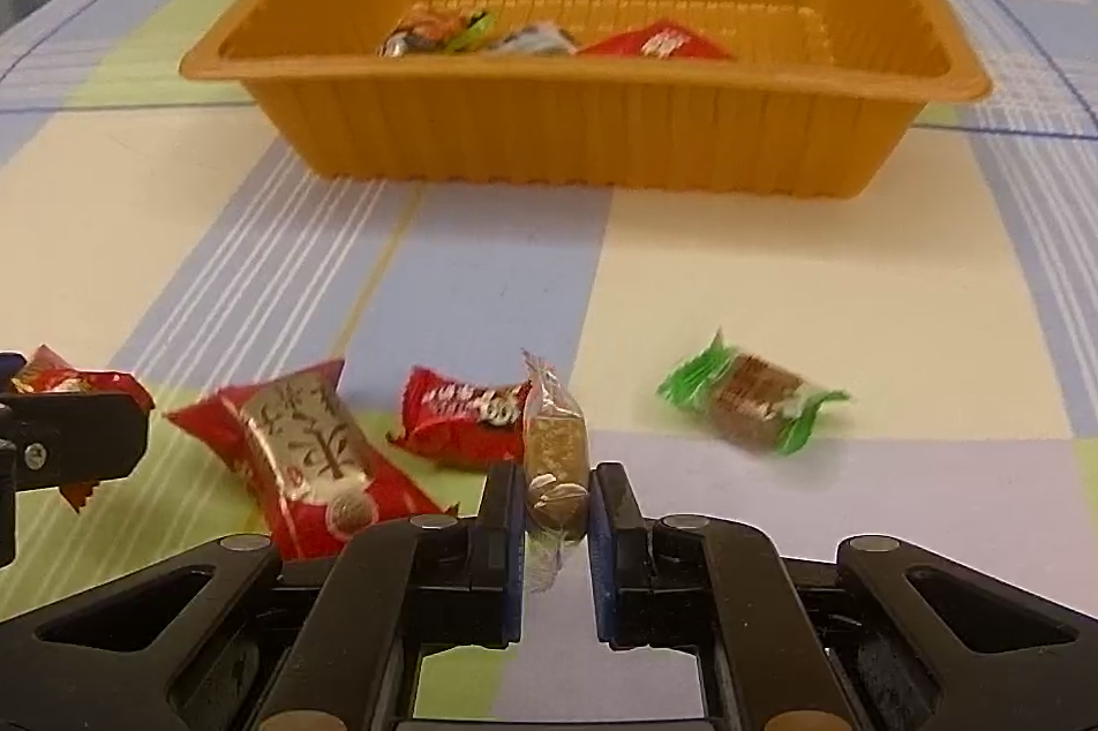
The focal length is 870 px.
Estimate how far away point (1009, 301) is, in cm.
25.3
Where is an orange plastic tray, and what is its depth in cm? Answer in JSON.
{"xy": [841, 34], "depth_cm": 37.3}
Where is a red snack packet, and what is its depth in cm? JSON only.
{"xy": [456, 424], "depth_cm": 20.8}
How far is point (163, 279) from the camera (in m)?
0.284
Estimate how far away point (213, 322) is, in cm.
26.6
